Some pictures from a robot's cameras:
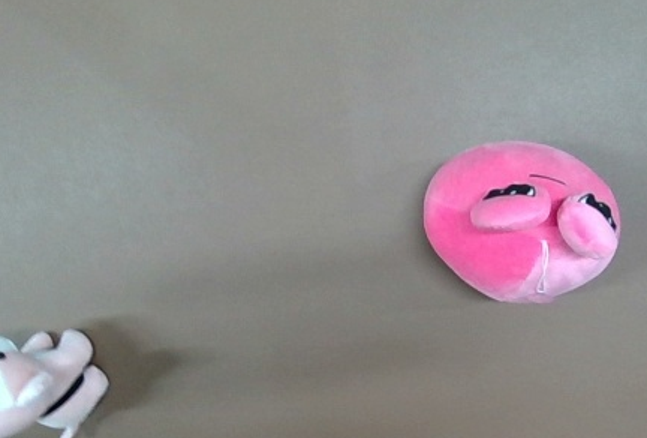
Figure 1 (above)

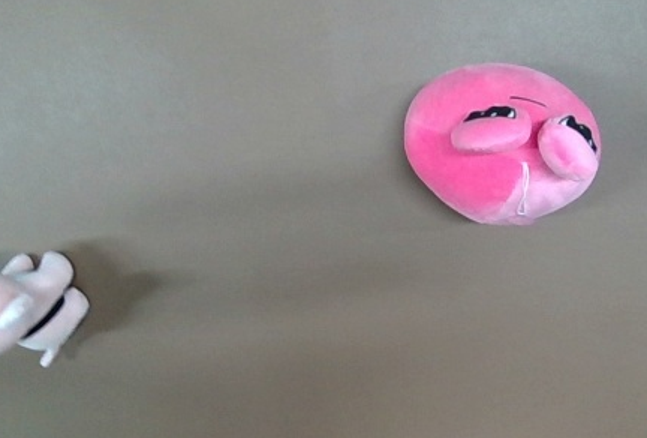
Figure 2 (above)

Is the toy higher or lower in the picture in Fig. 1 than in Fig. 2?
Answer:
Lower.
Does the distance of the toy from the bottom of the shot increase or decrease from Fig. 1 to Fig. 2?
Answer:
Increase.
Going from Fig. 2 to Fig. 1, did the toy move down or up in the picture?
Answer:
Down.
